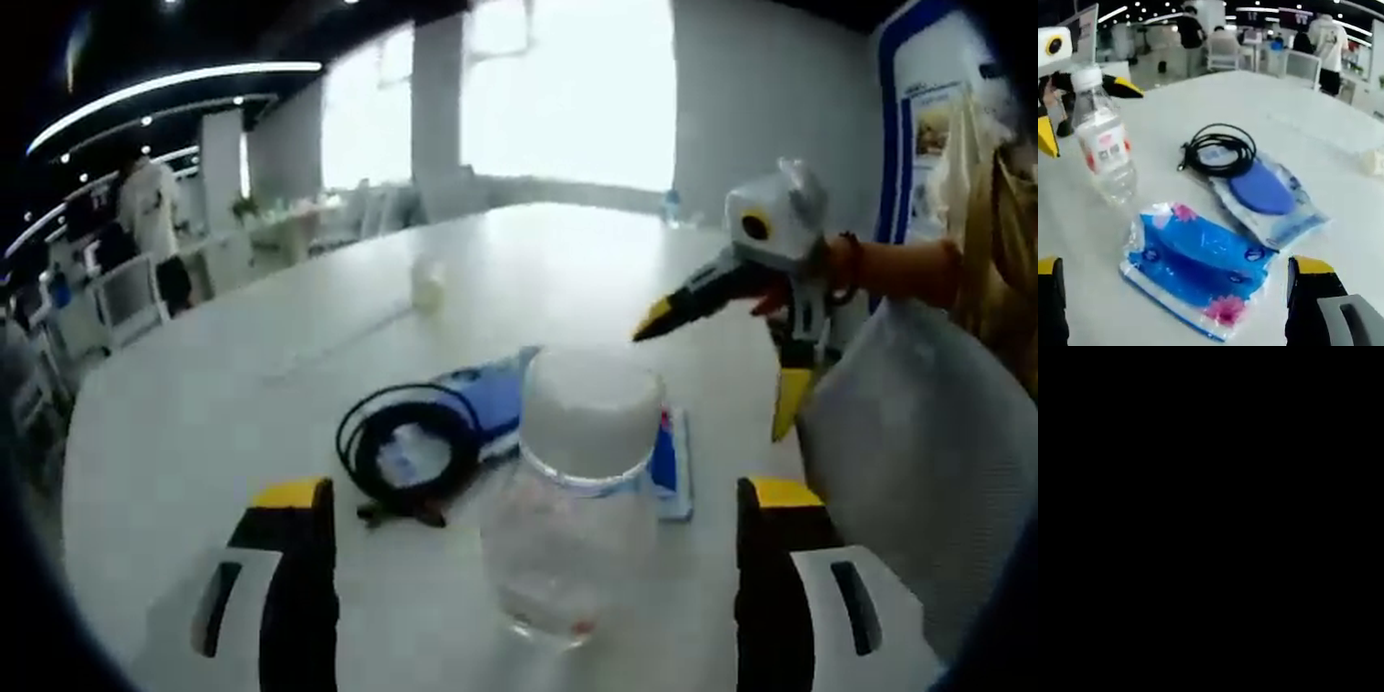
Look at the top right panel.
Of the blue printed packet at <1195, 266> and the spot at pixel <1124, 176>, which sits deeper in the scene?
The spot at pixel <1124, 176> sits farther back.
What distance is there between the blue printed packet at <1195, 266> and the spot at pixel <1124, 176> (millimeters)?
About 132 mm apart.
I need to know which is nearer the camera, the blue pouch at <1267, 193> or the spot at pixel <1249, 131>.
The closer one is the blue pouch at <1267, 193>.
The blue pouch at <1267, 193> from the spot at pixel <1290, 78>, distance (millimeters)?
It comes to 2307 mm.
Give me the direct distance from the spot at pixel <1162, 134> to the spot at pixel <1249, 131>. Use millimeters.
About 186 mm.
